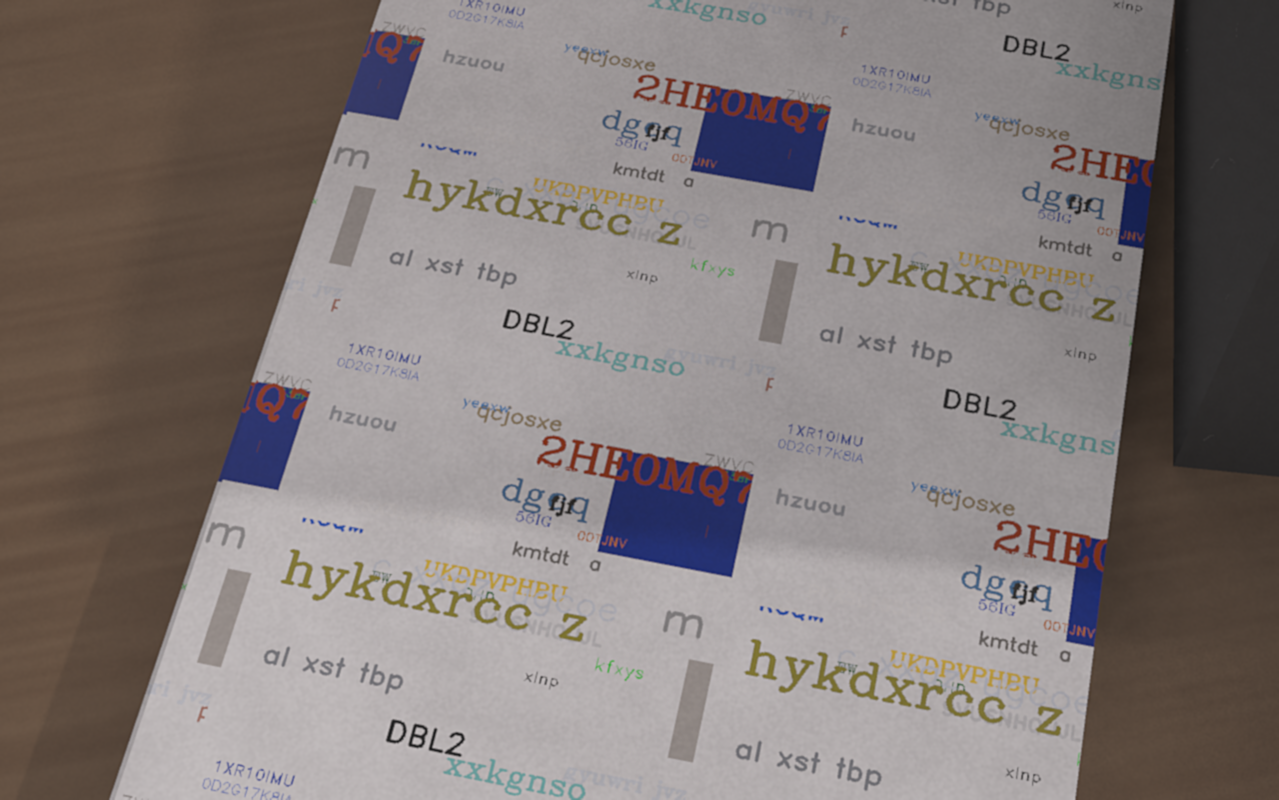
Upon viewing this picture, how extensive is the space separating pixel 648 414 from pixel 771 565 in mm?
32

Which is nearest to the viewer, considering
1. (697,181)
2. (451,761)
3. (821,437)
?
(451,761)

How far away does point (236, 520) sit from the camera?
1.118 feet

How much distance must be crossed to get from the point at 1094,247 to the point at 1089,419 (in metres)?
0.032

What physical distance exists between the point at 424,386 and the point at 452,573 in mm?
33

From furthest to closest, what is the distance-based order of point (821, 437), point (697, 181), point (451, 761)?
1. point (697, 181)
2. point (821, 437)
3. point (451, 761)

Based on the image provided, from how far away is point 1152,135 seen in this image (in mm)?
374

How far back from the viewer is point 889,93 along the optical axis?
1.242ft

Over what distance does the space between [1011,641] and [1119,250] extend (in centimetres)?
7.3

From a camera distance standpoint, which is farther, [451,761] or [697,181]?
[697,181]

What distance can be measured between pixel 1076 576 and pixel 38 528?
16.5 cm

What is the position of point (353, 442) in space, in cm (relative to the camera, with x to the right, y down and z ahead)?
(-4.5, 0.7, 34.7)

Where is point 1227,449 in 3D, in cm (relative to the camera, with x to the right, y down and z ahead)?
(9.4, 0.8, 35.2)

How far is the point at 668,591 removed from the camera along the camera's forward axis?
13.17 inches

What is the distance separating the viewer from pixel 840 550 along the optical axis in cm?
33.7

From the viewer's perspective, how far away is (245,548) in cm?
33.8

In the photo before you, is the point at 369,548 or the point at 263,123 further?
the point at 263,123

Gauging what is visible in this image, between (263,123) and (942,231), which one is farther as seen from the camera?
(263,123)

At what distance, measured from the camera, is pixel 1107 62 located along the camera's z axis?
0.381 meters

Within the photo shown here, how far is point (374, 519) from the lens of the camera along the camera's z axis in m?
0.341

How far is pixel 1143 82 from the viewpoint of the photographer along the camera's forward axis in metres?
0.379

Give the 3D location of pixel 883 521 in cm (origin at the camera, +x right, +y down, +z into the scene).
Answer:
(3.8, 1.9, 34.0)

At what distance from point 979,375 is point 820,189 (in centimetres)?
4.3
